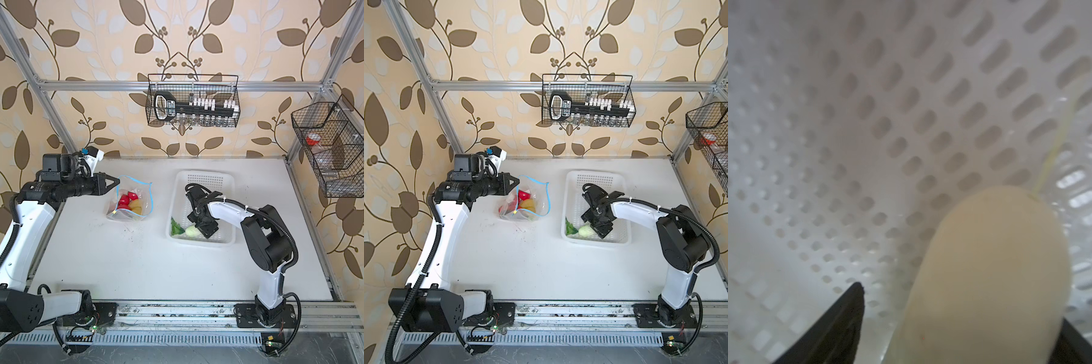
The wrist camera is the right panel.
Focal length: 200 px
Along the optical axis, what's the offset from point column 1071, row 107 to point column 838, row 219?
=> 5.7 cm
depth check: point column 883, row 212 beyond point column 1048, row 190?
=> yes
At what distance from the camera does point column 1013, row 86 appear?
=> 6.4 cm
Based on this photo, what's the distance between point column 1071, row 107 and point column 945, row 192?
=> 5.5 cm
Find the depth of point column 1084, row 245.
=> 7.5 cm
